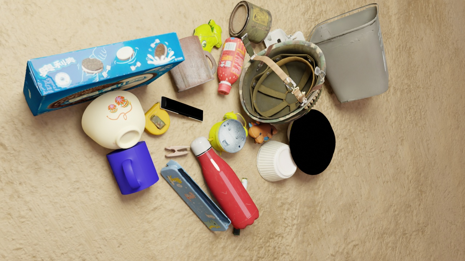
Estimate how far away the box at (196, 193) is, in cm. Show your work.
Edge pixels: (166, 165), (225, 230)
Real size ≈ 20.1 cm
Size in pixels = √((225 − 166)² + (230 − 165)²) = 88 px
Focal length ≈ 330 px
Distance = focal length × real size ÷ size in pixels = 330 × 20.1 ÷ 88 = 75.4 cm
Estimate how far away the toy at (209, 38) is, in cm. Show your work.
Edge pixels: (202, 24), (218, 48)
Real size ≈ 7.1 cm
Size in pixels = √((218 − 202)² + (48 − 24)²) = 29 px
Distance = focal length × real size ÷ size in pixels = 330 × 7.1 ÷ 29 = 80.8 cm
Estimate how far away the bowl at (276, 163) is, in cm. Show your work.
Edge pixels: (273, 140), (273, 181)
Real size ≈ 11.3 cm
Size in pixels = 181 − 140 = 41 px
Distance = focal length × real size ÷ size in pixels = 330 × 11.3 ÷ 41 = 91.0 cm
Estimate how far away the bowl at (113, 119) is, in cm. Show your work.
Edge pixels: (81, 119), (145, 119)
Real size ≈ 12.2 cm
Size in pixels = 145 − 81 = 64 px
Distance = focal length × real size ÷ size in pixels = 330 × 12.2 ÷ 64 = 62.9 cm
